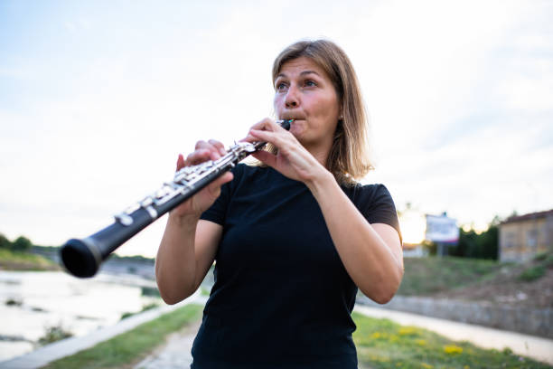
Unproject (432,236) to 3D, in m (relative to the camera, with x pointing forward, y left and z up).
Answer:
(18.92, -6.96, -2.32)

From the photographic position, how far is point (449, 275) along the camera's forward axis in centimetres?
2300

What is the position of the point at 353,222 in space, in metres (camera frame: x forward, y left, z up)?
(1.35, -0.25, -0.12)

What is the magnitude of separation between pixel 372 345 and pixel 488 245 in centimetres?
4540

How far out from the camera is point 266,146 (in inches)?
84.3

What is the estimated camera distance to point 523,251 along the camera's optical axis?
38.1 meters

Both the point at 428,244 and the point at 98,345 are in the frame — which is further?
the point at 428,244

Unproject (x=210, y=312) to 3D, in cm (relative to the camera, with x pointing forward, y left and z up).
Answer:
(150, 23, -45)

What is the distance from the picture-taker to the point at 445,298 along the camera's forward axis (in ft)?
58.2

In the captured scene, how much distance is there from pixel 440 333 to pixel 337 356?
9896 mm

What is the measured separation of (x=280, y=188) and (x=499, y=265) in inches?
1060

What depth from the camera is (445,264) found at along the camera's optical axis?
25406mm

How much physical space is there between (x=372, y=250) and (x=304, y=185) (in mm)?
465

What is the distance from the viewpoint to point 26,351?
6.45 metres

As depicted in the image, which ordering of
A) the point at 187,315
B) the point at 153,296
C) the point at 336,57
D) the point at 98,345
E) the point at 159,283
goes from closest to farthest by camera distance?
the point at 159,283 → the point at 336,57 → the point at 98,345 → the point at 187,315 → the point at 153,296

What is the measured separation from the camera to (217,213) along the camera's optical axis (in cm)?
167

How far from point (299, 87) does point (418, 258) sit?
27.4 meters

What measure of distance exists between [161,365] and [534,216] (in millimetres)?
37744

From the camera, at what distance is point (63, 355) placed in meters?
5.53

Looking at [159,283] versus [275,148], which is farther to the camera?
[275,148]

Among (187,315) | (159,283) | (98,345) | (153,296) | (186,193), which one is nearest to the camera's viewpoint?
(186,193)

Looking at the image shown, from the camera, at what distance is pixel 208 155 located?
1.43 meters

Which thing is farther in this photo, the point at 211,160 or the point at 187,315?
the point at 187,315
